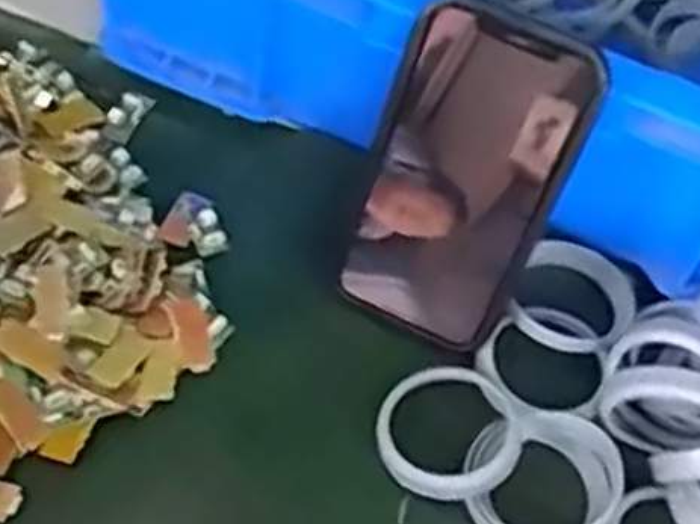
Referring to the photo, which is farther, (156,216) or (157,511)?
(156,216)

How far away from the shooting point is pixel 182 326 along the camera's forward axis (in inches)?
18.07

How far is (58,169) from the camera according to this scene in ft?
1.651

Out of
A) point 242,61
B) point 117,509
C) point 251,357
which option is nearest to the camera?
point 117,509

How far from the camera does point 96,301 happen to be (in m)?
0.466

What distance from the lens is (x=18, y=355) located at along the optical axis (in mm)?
446

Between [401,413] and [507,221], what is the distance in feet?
0.307

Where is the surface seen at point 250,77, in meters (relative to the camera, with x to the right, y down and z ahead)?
(-0.050, -0.092, 0.526)

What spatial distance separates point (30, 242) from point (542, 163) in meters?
0.226

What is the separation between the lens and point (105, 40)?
55.4 centimetres

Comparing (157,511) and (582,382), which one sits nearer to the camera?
(157,511)

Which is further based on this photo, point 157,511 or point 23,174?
point 23,174

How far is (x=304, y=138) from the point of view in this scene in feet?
1.863

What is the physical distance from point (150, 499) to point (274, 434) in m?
0.058

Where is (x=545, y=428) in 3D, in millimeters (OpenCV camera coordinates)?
(83, 71, 459)

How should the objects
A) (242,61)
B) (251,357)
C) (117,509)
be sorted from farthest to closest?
(242,61) > (251,357) > (117,509)

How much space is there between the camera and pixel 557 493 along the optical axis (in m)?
0.461

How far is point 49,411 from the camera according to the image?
1.430 ft

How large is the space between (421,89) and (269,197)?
0.122m

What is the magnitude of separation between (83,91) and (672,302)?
314 millimetres

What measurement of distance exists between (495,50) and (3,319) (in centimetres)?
23.3

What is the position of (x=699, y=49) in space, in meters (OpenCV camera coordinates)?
(0.196, -0.120, 0.613)

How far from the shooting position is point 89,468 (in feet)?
1.413
